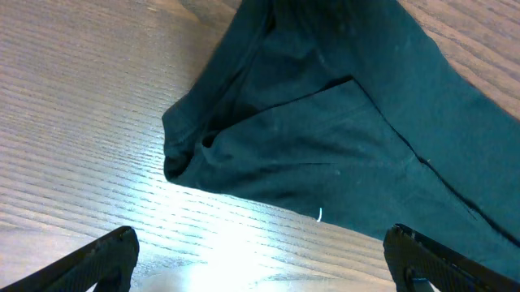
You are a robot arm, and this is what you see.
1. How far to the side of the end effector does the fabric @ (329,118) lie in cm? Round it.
5 centimeters to the right
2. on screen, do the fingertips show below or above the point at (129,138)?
below
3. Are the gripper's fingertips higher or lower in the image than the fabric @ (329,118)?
lower
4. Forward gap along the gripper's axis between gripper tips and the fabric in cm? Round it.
approx. 13 centimeters
